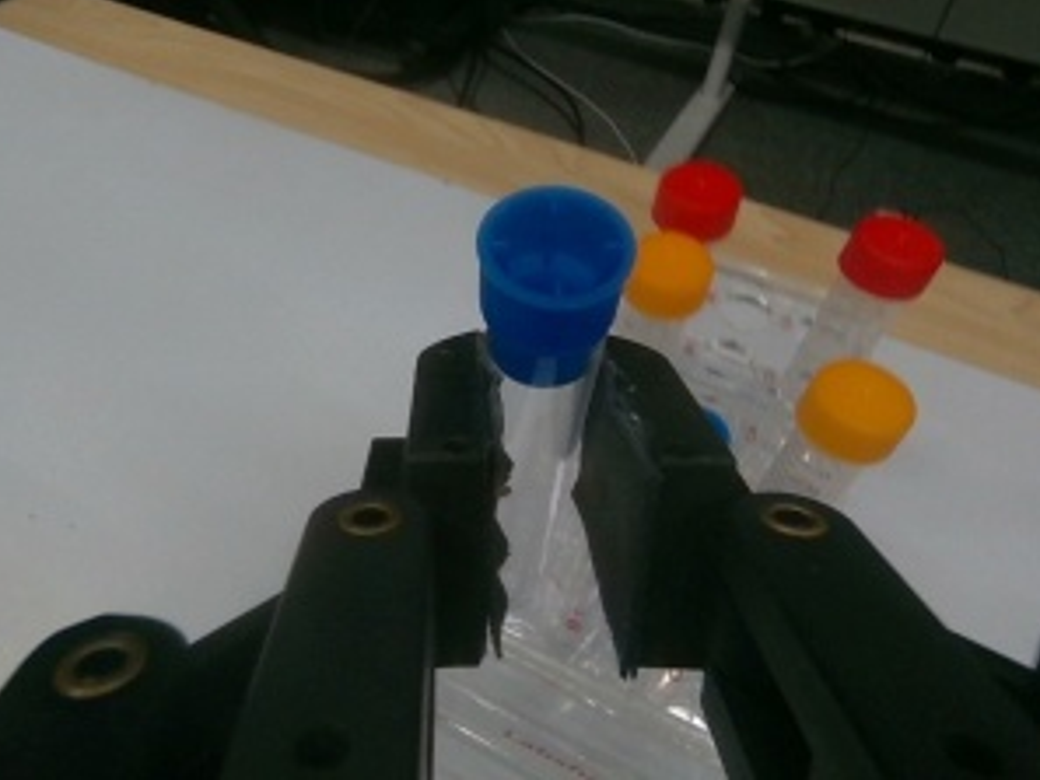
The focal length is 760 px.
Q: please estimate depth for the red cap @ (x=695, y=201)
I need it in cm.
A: Approximately 18.8 centimeters
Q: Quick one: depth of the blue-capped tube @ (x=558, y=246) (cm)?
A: Approximately 7.2 centimeters
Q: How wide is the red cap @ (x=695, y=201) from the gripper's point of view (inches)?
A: Approximately 0.8 inches
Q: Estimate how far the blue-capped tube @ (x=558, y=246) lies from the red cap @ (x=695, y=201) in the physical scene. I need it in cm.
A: Approximately 12.9 centimeters
